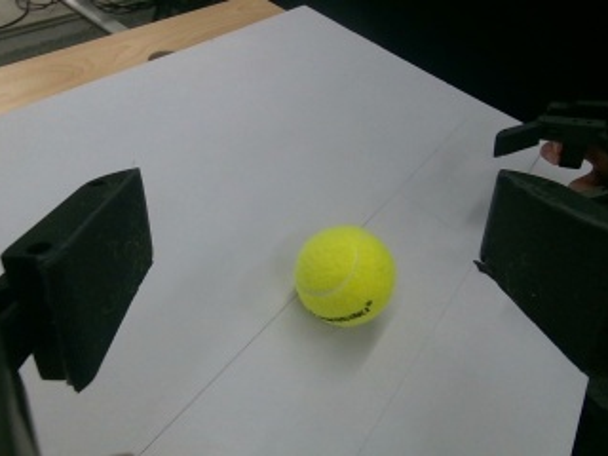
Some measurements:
For the tennis ball, the width is 62 mm.
Relative to the camera, the tennis ball sits at a depth of 250 mm.
